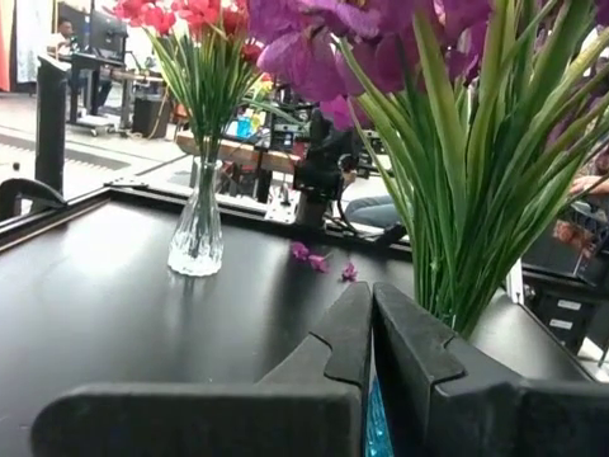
**Question:** farther from camera: pixel (x=286, y=260) or pixel (x=352, y=243)?
**Answer:** Pixel (x=352, y=243), it's more distant.

**Question:** farther from camera: pixel (x=91, y=98) or pixel (x=315, y=185)?
**Answer:** Pixel (x=91, y=98), it's more distant.

**Question:** farther from camera: pixel (x=426, y=255) or pixel (x=89, y=151)?
**Answer:** Pixel (x=89, y=151), it's more distant.

**Question:** Compute the depth of pixel (x=133, y=169) in camera coordinates. Use inches.
**Answer:** It's about 164.7 in away.

**Question:** What is the direct line distance between pixel (x=133, y=169) and pixel (x=315, y=185)? Use inches.
**Answer:** Straight line: 152.4 in.

**Question:** What's the distance between pixel (x=286, y=260) and pixel (x=91, y=98)? Use inches.
**Answer:** They're about 225.5 in apart.

